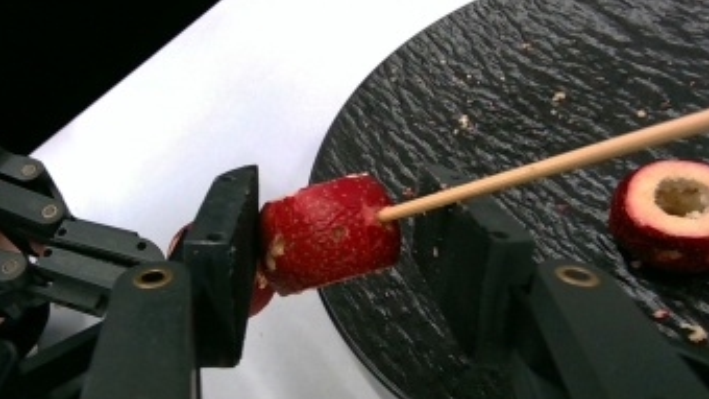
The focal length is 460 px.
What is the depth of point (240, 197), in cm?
8.7
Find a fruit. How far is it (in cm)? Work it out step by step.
Pixel: (676, 214)
Opposite edges: (677, 159), (677, 270)
Apparent size = 270 − 159 = 111 px
Physical size ≈ 3.1 cm
Depth = focal length × physical size / apparent size = 460 × 3.1 / 111 = 12.8 cm
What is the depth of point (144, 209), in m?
0.302
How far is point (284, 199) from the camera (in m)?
0.094
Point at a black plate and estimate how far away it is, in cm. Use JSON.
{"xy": [601, 49], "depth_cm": 18.2}
